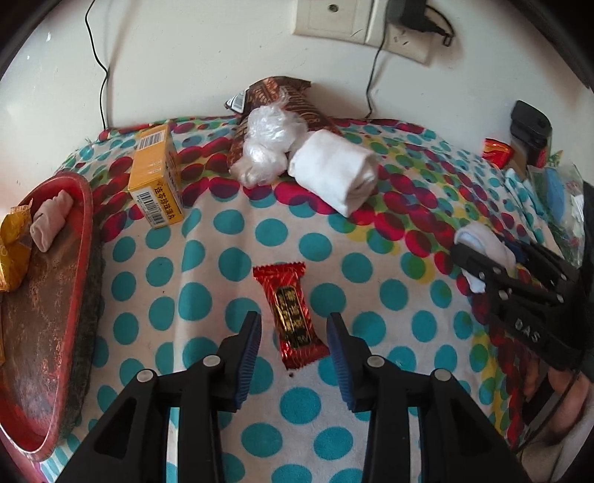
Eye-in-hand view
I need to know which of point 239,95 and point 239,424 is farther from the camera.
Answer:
Point 239,95
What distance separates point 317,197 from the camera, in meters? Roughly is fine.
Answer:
Around 0.19m
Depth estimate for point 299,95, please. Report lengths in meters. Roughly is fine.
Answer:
Around 0.19m
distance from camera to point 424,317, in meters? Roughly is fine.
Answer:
Around 0.15m
